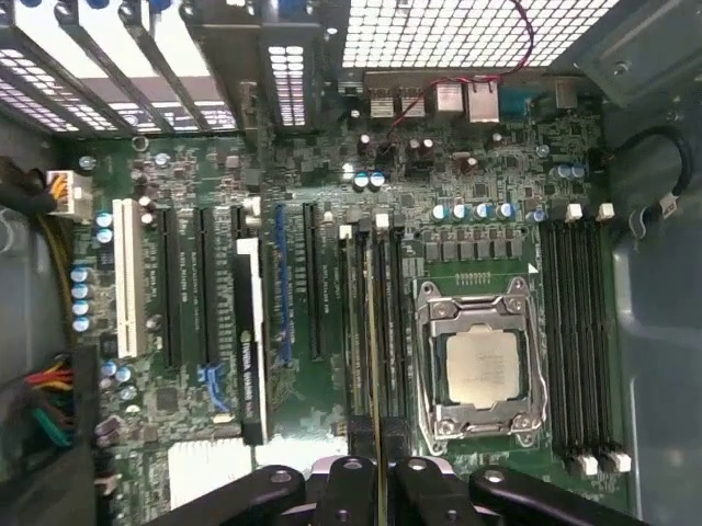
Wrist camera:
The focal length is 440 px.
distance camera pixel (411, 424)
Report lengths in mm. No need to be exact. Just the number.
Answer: 255
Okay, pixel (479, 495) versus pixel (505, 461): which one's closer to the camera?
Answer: pixel (479, 495)
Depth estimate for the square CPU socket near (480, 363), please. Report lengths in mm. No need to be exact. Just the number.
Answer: 254
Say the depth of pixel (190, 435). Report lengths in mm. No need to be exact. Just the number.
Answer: 247
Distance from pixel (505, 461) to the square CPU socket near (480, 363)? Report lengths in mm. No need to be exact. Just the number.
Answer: 64
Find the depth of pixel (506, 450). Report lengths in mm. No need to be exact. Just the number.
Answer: 261
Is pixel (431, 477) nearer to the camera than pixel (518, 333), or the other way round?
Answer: pixel (431, 477)
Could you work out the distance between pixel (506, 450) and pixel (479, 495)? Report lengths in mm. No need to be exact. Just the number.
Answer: 177
